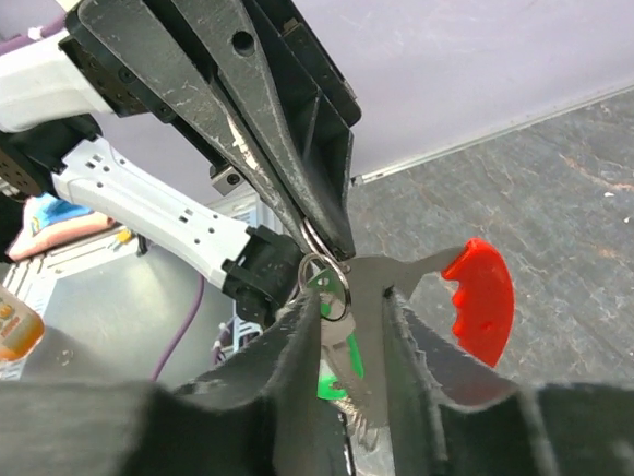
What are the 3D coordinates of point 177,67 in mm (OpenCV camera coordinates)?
(-48, -59, 167)

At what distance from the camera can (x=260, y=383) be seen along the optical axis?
0.08 m

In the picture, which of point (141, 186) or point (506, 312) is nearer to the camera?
point (506, 312)

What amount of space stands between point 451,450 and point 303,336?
0.184 ft

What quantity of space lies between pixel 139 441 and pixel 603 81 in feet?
3.00

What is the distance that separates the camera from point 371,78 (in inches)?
28.10

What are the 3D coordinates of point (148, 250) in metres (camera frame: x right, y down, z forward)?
(-0.279, 0.021, 0.814)

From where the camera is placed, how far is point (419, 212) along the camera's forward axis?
656 mm

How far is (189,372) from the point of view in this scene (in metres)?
0.61

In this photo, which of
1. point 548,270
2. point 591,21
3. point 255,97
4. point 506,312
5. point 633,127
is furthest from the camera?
point 591,21

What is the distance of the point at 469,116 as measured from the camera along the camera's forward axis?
774 millimetres

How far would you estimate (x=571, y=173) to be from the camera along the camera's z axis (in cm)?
60.7

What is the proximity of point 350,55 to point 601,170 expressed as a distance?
0.38m

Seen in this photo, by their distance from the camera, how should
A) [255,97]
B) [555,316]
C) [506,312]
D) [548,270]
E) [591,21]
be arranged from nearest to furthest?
[255,97] < [506,312] < [555,316] < [548,270] < [591,21]

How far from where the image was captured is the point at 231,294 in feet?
1.66

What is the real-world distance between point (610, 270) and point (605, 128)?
0.26 metres

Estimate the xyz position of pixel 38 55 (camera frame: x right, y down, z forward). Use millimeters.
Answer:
(-201, -133, 360)

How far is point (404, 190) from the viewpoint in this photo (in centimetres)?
69.7

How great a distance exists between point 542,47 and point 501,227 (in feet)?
1.06

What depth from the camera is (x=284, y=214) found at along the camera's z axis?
159mm

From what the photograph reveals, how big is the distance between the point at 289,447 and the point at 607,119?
739 millimetres

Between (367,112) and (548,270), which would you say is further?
(367,112)

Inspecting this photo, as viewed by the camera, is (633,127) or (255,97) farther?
(633,127)
